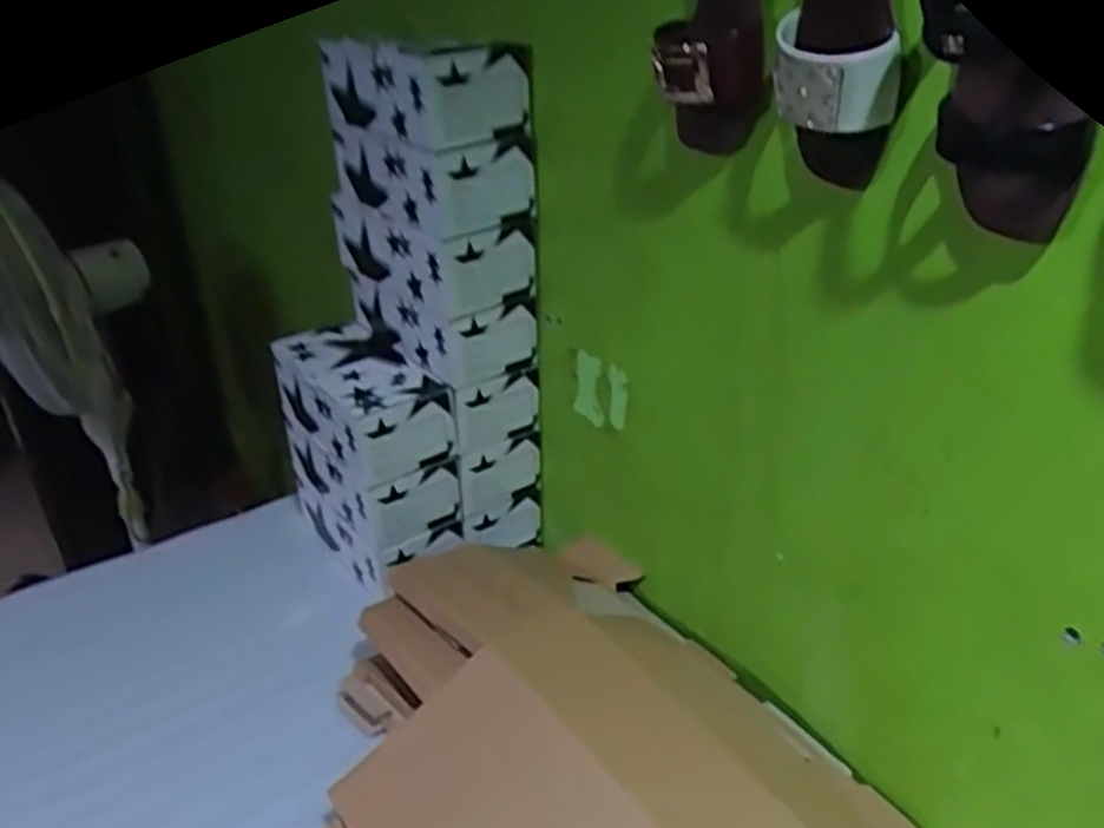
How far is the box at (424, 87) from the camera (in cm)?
95.4
